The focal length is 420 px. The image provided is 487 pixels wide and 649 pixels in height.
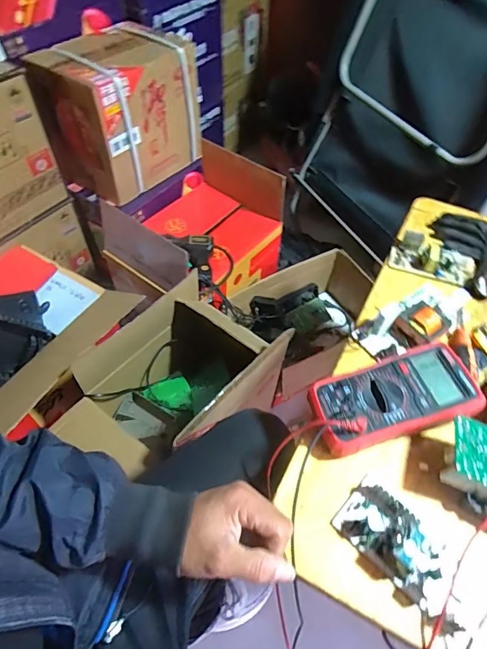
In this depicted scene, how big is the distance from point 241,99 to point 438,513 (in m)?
1.643

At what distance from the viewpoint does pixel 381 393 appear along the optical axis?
46.7 centimetres

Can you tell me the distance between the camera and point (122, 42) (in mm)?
973

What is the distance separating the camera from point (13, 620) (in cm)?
25.7

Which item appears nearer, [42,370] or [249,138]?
[42,370]

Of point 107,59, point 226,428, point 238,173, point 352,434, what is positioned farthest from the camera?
point 238,173

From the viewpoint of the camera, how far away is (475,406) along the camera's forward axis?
1.482 ft

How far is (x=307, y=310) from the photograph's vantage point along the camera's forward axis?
3.945ft

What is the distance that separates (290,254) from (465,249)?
2.442ft

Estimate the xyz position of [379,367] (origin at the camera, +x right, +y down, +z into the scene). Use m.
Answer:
(0.162, 0.051, 0.490)

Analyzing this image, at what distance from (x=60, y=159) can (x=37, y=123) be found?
5.09 inches

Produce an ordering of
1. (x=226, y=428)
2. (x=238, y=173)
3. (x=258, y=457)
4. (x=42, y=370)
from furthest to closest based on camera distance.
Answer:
(x=238, y=173) → (x=42, y=370) → (x=226, y=428) → (x=258, y=457)

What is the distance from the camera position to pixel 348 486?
1.466 ft

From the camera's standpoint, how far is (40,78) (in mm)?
891

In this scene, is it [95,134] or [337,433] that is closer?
[337,433]

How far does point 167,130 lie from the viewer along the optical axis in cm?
105.5

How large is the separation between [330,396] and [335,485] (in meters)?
0.096

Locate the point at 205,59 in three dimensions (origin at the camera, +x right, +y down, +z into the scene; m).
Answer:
(-0.115, -0.818, 1.306)

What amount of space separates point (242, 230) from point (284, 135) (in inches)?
22.50

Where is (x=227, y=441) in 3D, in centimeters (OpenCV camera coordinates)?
(-2.1, 15.8, 56.0)

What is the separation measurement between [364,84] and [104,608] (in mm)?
1251

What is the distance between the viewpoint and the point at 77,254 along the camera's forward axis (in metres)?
1.191

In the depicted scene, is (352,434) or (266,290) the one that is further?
(266,290)
